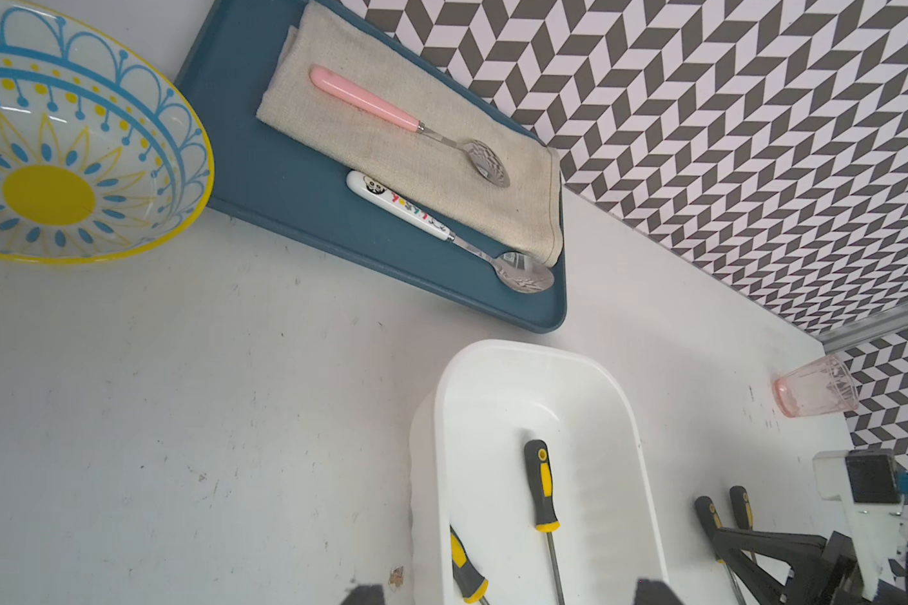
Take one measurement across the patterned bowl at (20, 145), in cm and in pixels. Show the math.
Physical size: about 11.3 cm
Opposite edges: (13, 258), (28, 4)
Size in pixels = sqrt((28 - 13)^2 + (258 - 4)^2) = 254 px
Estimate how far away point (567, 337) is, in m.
0.434
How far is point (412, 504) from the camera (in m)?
0.278
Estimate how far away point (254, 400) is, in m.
0.251
